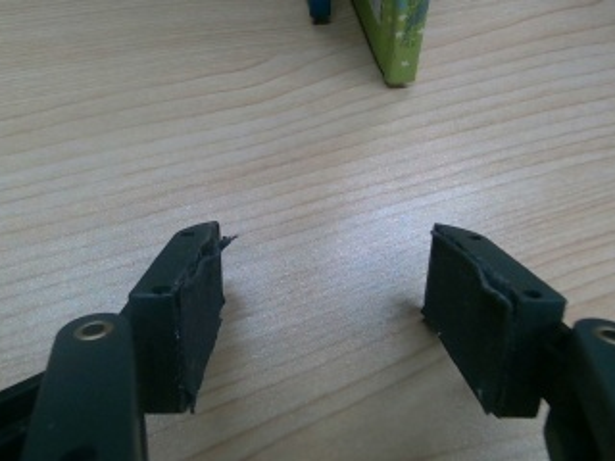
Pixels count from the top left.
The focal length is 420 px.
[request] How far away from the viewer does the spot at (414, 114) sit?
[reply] approximately 147 millimetres
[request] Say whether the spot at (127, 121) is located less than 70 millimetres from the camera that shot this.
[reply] no
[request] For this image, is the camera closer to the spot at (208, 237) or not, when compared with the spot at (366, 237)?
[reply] yes
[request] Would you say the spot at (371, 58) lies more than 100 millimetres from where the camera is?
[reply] yes
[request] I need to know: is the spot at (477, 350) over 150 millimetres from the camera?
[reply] no
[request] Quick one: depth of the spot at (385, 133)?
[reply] approximately 141 millimetres
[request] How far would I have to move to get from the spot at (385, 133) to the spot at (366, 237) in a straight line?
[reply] approximately 42 millimetres
